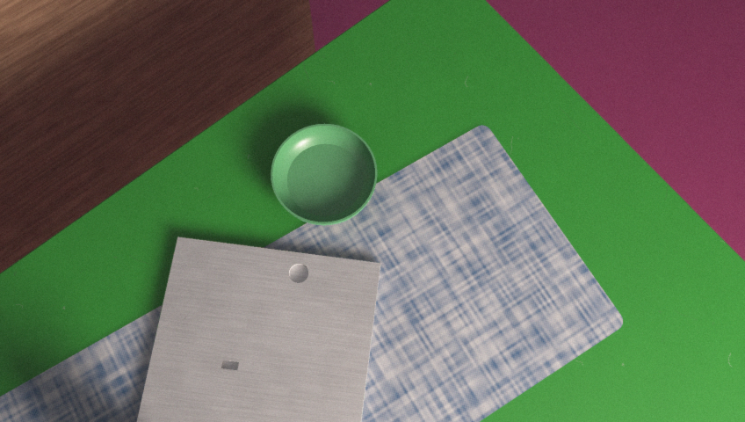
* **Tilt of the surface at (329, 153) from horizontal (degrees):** 0
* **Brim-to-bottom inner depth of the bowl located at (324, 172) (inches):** 0.7
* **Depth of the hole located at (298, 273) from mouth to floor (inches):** 0.2
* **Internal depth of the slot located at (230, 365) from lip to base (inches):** 0.3
